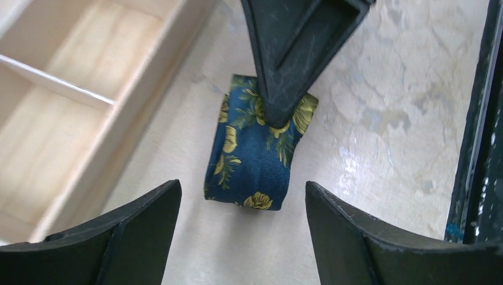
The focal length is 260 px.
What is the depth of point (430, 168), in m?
0.234
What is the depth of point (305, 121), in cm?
16.7
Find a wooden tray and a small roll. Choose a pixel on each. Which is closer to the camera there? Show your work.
Wooden tray: pixel (93, 51), depth ≈ 24.3 cm
Small roll: pixel (247, 180), depth ≈ 15.7 cm
Comparison: 15.7 < 24.3
Closer: small roll
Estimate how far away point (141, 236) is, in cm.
9.5
